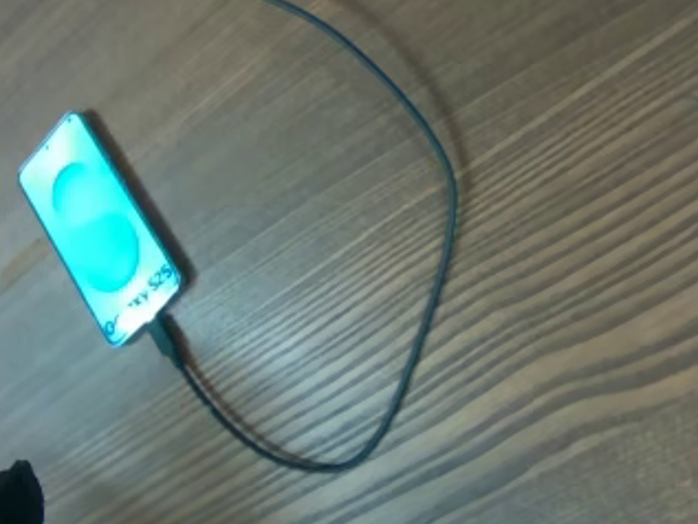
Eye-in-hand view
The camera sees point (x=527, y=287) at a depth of 13.8 inches.
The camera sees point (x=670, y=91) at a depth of 12.8 inches.
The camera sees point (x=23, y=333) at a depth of 19.4 inches.
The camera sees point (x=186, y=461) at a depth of 17.0 inches.
